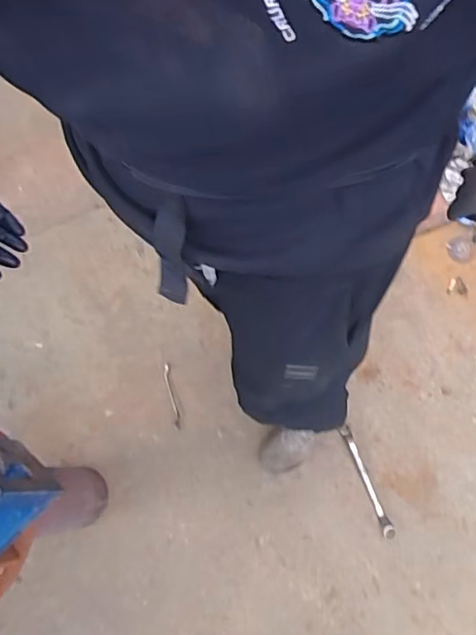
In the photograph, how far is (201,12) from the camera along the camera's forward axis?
230mm

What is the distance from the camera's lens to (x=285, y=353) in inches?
24.03

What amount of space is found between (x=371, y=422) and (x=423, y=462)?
176 millimetres

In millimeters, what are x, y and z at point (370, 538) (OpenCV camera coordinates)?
(348, 580, 1239)

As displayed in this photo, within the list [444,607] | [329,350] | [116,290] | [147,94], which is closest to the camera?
[147,94]

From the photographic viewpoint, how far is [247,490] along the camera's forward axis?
4.325 ft

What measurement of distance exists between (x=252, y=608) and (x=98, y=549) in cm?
42.5

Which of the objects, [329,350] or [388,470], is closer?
[329,350]

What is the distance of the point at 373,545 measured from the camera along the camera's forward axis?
1232 millimetres

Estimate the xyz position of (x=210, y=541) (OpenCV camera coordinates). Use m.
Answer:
(-0.064, 0.586, 1.291)

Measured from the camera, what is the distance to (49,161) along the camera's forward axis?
1.692 meters

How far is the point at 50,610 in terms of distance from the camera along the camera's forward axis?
1272 mm

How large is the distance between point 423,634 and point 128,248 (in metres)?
1.323

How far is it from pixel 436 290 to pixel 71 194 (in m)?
1.164

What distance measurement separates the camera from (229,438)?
4.493ft

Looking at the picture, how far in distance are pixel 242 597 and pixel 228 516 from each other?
200 millimetres

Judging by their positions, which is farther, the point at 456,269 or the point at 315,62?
the point at 456,269

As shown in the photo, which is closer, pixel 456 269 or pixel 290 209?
pixel 290 209

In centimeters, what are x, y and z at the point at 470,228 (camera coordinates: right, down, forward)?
(71.7, -27.3, 145.6)

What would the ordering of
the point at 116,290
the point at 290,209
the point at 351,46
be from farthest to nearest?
the point at 116,290 > the point at 290,209 > the point at 351,46

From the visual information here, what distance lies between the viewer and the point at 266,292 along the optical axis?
0.545 meters

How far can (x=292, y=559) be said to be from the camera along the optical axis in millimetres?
1246

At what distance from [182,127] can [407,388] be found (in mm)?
1202
